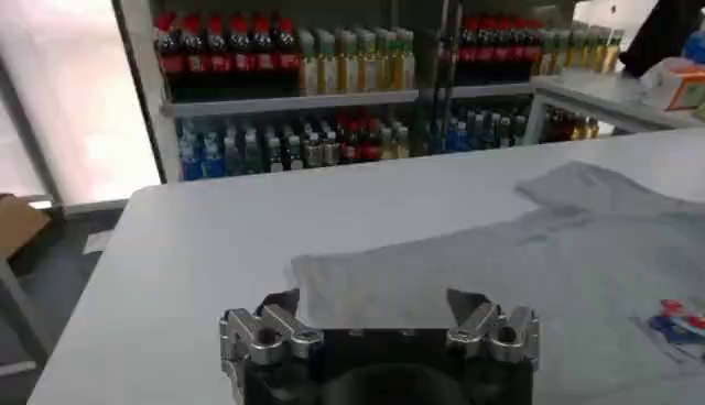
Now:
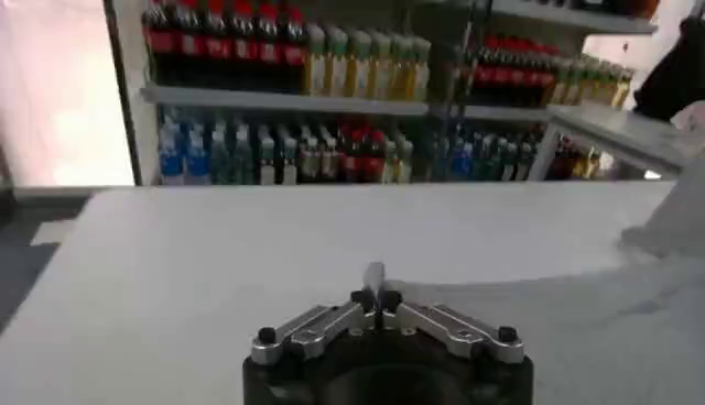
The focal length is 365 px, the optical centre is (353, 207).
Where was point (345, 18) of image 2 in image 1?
[334, 19]
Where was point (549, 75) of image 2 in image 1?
[533, 48]
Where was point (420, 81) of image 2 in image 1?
[407, 70]
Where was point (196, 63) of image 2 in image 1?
[203, 79]
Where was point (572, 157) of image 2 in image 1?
[568, 124]
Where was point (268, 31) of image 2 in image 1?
[262, 42]
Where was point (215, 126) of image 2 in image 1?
[226, 132]
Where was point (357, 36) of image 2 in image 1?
[343, 36]
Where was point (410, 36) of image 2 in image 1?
[394, 29]
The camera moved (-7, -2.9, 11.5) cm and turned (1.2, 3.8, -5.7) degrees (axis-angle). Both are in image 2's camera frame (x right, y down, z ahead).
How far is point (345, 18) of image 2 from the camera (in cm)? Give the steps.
Match in image 1: (334, 19)
Lens distortion: small
Without the rotation = (334, 19) rotated by (-1.2, -3.8, 5.7) degrees = (328, 26)
Shift in x = 328 − 345 = -17 px
Pixels from centre = 328 − 353 = -25 px
Depth = (focal length × move right − pixels from centre × move ahead) / shift = (365 × (-7) − (-25) × 11.5) / (-17) = (-2555 − (-287.5)) / (-17) = -2267.5 / (-17) = 133.4 cm
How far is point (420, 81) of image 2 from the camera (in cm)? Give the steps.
Match in image 1: (407, 70)
Lens distortion: small
Without the rotation = (407, 70) rotated by (-1.2, -3.8, 5.7) degrees = (395, 85)
Shift in x = 395 − 420 = -25 px
Pixels from centre = 395 − 353 = 42 px
Depth = (focal length × move right − pixels from centre × move ahead) / shift = (365 × (-7) − 42 × 11.5) / (-25) = (-2555 − 483) / (-25) = -3038 / (-25) = 121.5 cm
